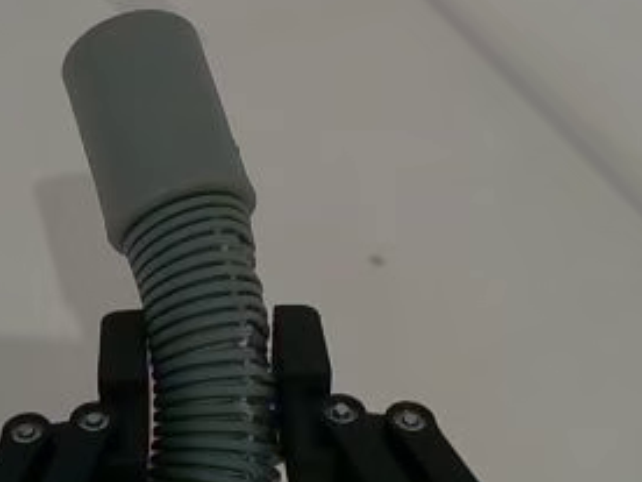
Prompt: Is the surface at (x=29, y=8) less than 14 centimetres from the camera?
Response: No.

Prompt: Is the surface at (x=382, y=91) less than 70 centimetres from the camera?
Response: Yes.

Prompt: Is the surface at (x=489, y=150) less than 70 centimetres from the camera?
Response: Yes.

